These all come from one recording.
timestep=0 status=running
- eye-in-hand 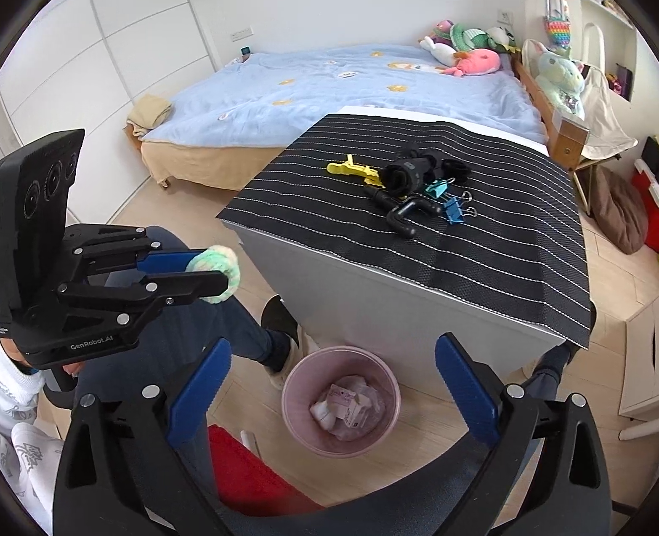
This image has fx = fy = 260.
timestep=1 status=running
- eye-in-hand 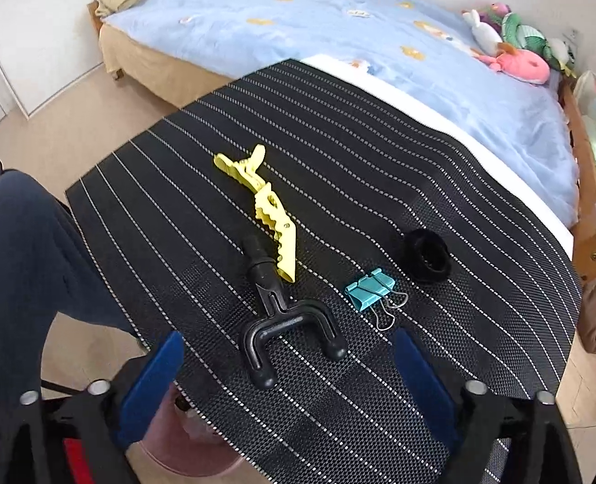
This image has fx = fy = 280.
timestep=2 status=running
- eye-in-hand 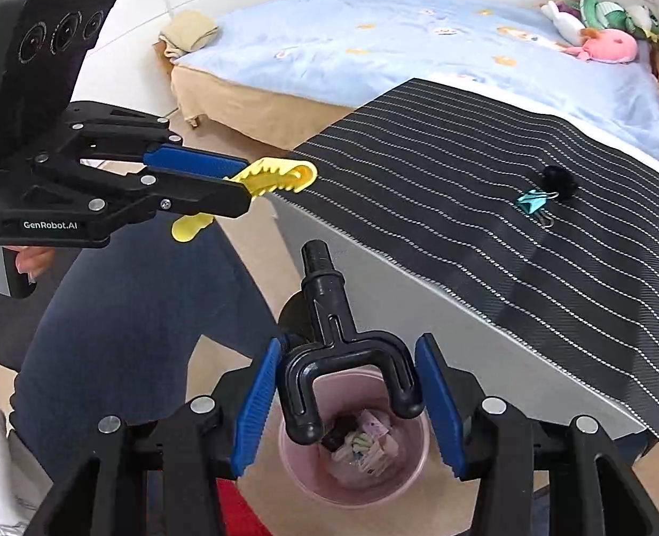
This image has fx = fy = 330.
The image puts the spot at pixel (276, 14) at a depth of 1.17 m.
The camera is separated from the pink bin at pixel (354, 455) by 0.53 m.
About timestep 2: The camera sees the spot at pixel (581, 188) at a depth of 0.23 m.
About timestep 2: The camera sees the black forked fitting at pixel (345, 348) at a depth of 0.11 m.
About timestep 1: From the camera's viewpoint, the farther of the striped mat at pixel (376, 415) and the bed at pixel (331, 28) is the bed.
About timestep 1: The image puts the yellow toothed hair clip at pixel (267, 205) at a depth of 0.17 m.
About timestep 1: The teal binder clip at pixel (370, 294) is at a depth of 0.15 m.
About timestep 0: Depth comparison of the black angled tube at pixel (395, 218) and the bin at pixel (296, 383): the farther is the bin.
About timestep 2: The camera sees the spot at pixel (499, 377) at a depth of 0.22 m.
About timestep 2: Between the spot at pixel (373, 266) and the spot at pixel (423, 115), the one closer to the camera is the spot at pixel (373, 266).
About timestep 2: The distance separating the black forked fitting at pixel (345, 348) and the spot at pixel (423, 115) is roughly 0.32 m.
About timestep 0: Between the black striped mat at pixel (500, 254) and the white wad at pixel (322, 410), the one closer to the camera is the black striped mat.
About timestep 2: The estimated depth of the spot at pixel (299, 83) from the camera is 0.71 m.
